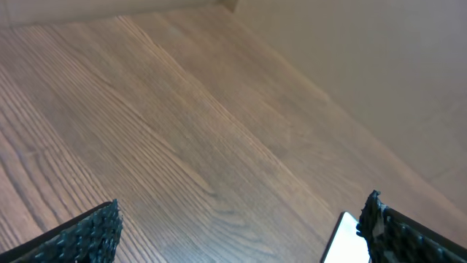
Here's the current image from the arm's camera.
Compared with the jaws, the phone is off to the right.
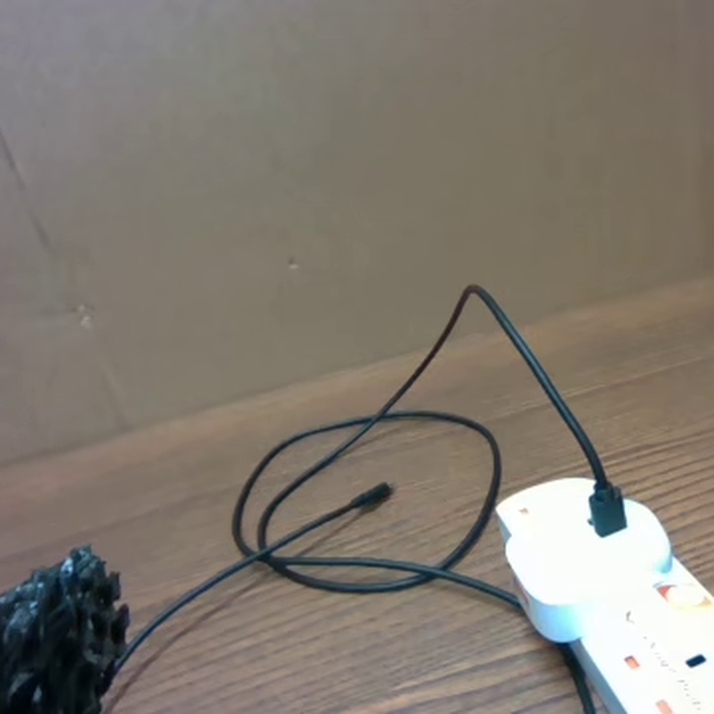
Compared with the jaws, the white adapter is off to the right.
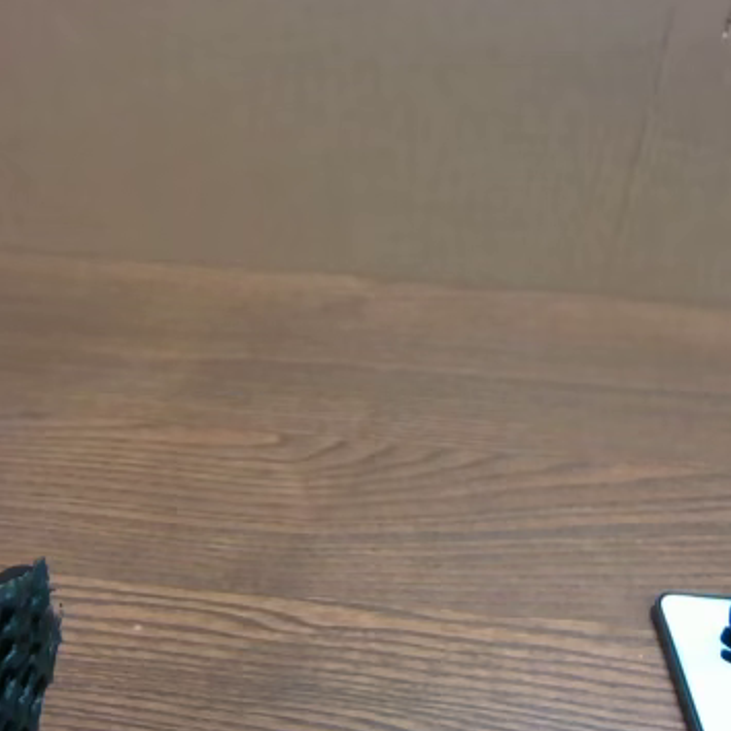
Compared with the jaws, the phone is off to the right.
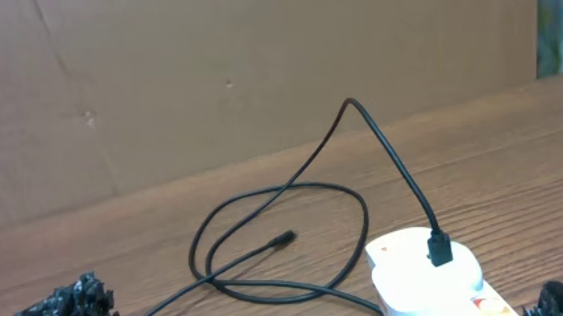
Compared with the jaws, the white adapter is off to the right.
